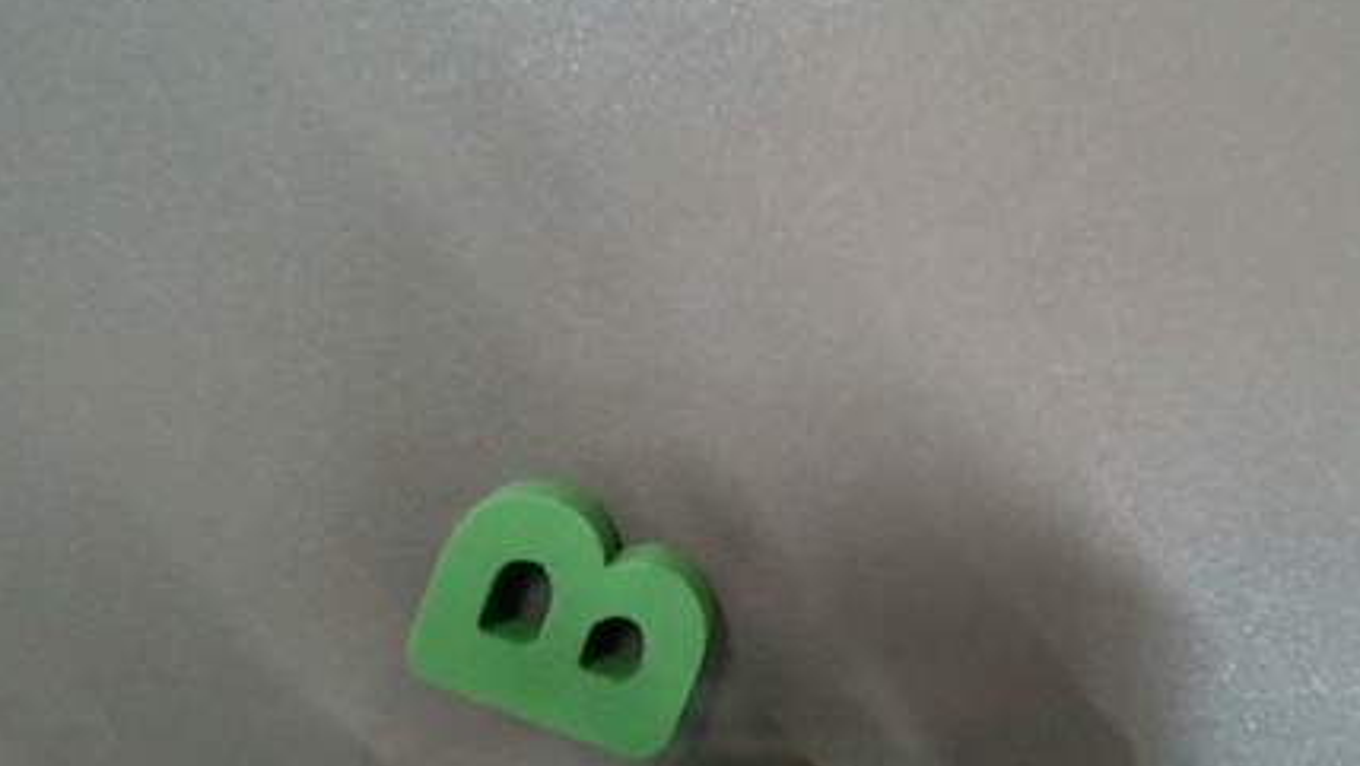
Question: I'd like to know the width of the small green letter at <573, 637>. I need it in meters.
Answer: 0.031 meters.

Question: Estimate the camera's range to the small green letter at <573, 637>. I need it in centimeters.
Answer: 13.6 centimeters.

